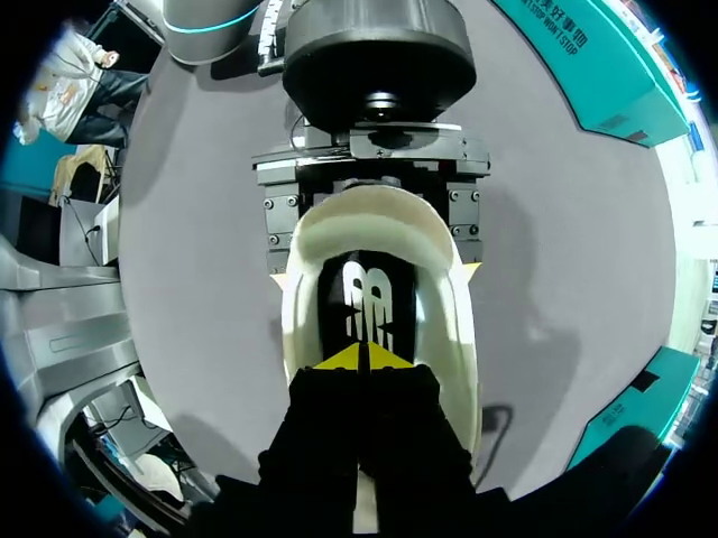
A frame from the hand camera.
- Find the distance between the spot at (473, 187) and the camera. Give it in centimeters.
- ~12.5 cm.
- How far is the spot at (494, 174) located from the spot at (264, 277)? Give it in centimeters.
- ~20.9 cm.
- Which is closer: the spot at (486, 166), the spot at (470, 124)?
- The spot at (486, 166).
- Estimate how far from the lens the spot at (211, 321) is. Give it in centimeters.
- ~18.5 cm.
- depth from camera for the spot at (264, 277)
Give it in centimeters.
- ~18.1 cm.
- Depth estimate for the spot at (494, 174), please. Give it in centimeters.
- ~16.9 cm.
